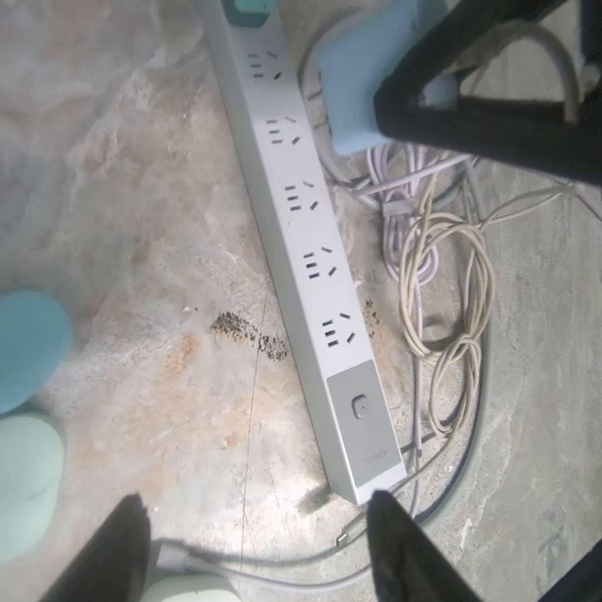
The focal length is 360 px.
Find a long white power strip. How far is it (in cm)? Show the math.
Position in the image: (288, 195)
Opposite edges: (263, 243), (336, 222)
Size in pixels = √((336 − 263)² + (243 − 222)²) = 76 px
Actual size ≈ 5.0 cm
Distance = focal length × actual size ÷ size in pixels = 360 × 5.0 ÷ 76 = 23.7 cm
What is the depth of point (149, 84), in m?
0.238
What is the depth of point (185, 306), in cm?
22.7
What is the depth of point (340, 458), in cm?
22.7
